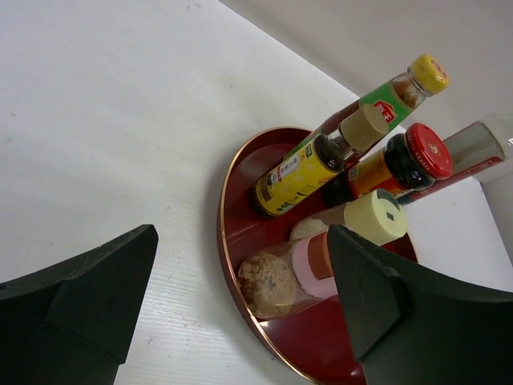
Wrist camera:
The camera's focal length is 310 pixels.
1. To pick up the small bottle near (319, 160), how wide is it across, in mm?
The small bottle near (319, 160): about 37 millimeters.
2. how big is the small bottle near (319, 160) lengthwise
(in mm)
around 147 millimeters
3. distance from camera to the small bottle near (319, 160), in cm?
Close to 25.8 centimeters.
